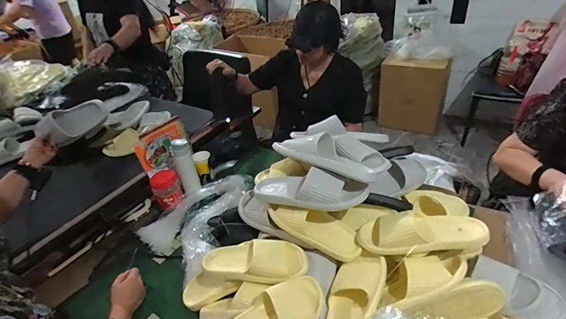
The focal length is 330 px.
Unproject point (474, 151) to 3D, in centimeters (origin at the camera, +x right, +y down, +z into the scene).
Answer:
(117.0, -4.7, 200.9)

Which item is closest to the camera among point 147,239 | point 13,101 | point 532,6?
point 147,239

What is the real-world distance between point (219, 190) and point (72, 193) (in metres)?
0.451

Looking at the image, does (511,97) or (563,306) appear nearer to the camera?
(563,306)

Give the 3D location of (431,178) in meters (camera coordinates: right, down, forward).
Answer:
(0.595, 0.075, 1.320)

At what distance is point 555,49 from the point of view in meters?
1.651

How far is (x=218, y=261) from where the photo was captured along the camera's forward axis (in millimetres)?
779

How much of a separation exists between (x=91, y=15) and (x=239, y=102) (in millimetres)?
786

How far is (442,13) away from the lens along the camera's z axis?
81.63 inches

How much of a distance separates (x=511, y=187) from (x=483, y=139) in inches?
42.44

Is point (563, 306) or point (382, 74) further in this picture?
point (382, 74)

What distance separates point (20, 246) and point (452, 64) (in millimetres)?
2413

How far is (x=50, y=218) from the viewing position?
949mm

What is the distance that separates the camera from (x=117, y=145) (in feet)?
4.319

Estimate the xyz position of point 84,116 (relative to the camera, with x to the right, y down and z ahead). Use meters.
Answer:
(-0.663, -0.142, 1.098)

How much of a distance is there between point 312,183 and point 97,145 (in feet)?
3.114

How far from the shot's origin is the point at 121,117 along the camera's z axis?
51.13 inches

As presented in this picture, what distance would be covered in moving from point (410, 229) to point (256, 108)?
1210 mm

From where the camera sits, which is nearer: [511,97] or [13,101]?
[13,101]

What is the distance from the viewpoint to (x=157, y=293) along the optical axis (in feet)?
2.801

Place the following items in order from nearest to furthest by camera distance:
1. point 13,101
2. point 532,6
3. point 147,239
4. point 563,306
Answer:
point 563,306 < point 147,239 < point 13,101 < point 532,6

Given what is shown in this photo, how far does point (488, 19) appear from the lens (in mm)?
1984

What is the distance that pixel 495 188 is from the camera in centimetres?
113.5
